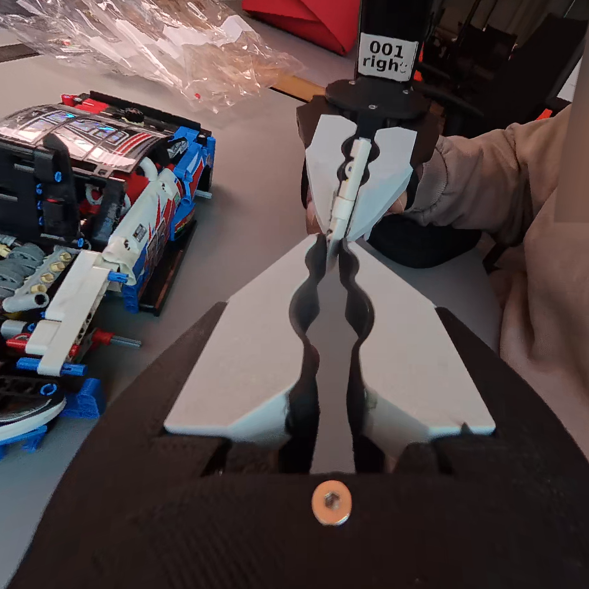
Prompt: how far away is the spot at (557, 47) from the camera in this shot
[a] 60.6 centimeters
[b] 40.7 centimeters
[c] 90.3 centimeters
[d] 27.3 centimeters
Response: c

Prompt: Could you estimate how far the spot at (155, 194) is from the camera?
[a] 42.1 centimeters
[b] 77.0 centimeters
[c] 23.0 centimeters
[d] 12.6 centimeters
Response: c

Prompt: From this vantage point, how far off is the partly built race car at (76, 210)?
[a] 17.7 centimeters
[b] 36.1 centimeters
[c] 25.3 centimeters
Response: a

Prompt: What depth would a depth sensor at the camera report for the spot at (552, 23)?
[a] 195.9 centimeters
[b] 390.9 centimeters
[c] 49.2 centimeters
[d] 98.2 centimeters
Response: d

